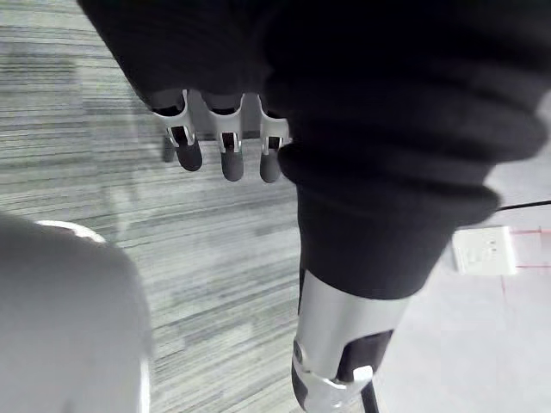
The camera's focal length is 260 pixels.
Is the surface at (274, 270) more remote from the camera than the surface at (40, 283)? Yes.
The surface at (263, 240) and the surface at (118, 187): distance? 37.1 cm.
Let me know the depth of the surface at (510, 374). 44.4 cm.
The surface at (263, 240): less than 110 cm from camera? Yes.
